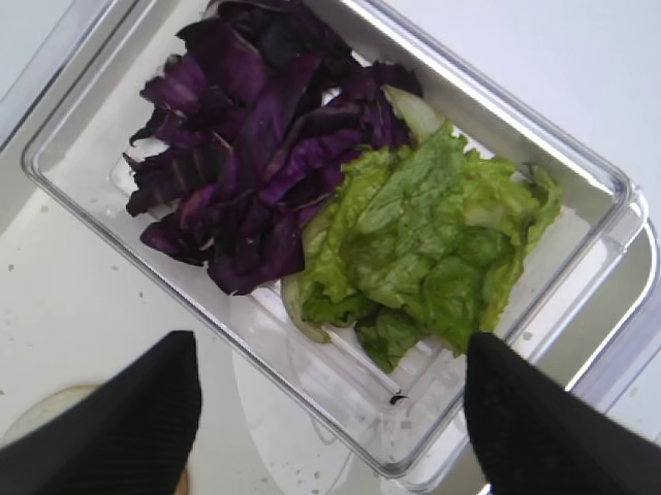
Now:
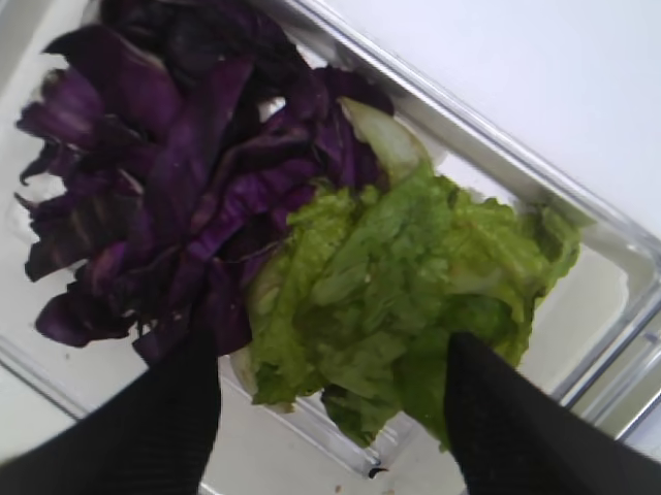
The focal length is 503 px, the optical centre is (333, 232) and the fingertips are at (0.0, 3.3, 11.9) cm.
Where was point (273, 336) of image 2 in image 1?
[322, 263]
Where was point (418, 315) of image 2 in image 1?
[439, 241]
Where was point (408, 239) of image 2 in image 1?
[433, 180]
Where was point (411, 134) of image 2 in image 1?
[436, 112]
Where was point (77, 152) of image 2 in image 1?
[181, 118]
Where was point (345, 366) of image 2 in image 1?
[380, 282]
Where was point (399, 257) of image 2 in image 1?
[426, 193]
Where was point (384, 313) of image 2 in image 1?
[413, 239]
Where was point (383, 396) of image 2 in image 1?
[410, 306]
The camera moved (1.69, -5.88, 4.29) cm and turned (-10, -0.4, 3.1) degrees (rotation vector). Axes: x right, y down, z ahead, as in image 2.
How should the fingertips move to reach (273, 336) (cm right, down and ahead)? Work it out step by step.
In image 1: (322, 263)
Lens distortion: small
Corrected for the turn = (322, 263) rotated by (10, 0.4, -3.1) degrees = (325, 175)
Disparity in y = 175 - 336 = -161 px
Pixels from centre = 175 - 232 = -57 px
Depth = (focal length × move down - pixels from centre × move ahead) / disparity = (503 × (-5.88) - (-57) × 4.29) / (-161) = (-2957.64 - (-244.53)) / (-161) = -2713.11 / (-161) = 16.9 cm
Right of the camera = (x - centre x) × depth / focal length = (273 - 333) × 16.9 / 503 = -2.0 cm
Down from the camera = (y - centre y) × depth / focal length = (336 - 232) × 16.9 / 503 = 3.5 cm
From the fingertips = (right, down, depth) - fingertips = (-2.0, 3.5, 16.9) - (0.0, 3.3, 11.9) = (-2.0, 0.2, 5.0) cm
Would the fingertips close on that exact spot? no
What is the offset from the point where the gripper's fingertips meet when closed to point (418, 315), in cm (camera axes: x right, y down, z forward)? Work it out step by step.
In image 1: (439, 241)
Lens distortion: small
Corrected for the turn = (439, 241) rotated by (10, 0.4, -3.1) degrees = (442, 147)
Disparity in y = 147 - 315 = -168 px
Pixels from centre = 147 - 232 = -85 px
Depth = (focal length × move down - pixels from centre × move ahead) / disparity = (503 × (-5.88) - (-85) × 4.29) / (-168) = (-2957.64 - (-364.65)) / (-168) = -2592.99 / (-168) = 15.4 cm
Right of the camera = (x - centre x) × depth / focal length = (418 - 333) × 15.4 / 503 = 2.6 cm
Down from the camera = (y - centre y) × depth / focal length = (315 - 232) × 15.4 / 503 = 2.5 cm
From the fingertips = (right, down, depth) - fingertips = (2.6, 2.5, 15.4) - (0.0, 3.3, 11.9) = (2.6, -0.8, 3.5) cm
Would the fingertips close on that exact spot? no
